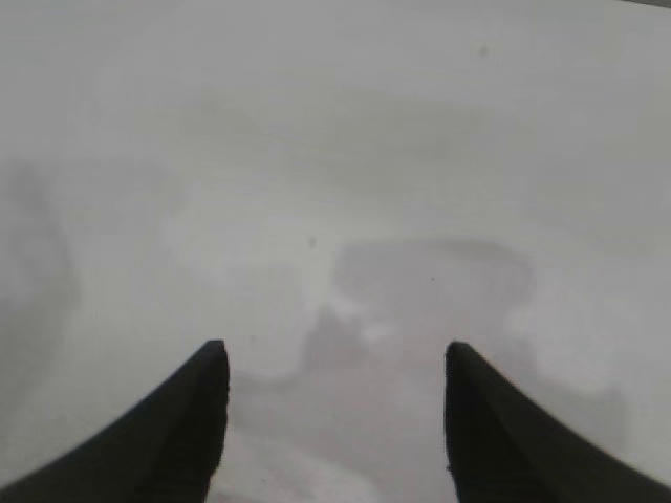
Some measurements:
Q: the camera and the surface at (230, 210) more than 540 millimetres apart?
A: No.
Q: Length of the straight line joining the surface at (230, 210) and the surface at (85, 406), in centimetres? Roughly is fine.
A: My estimate is 11 centimetres.
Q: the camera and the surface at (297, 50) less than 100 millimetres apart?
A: No.
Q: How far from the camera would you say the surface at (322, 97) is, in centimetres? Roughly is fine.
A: Approximately 25 centimetres.
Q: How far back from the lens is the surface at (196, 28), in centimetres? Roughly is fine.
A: Around 27 centimetres.
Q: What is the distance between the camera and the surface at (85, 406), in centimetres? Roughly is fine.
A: About 25 centimetres from the camera.
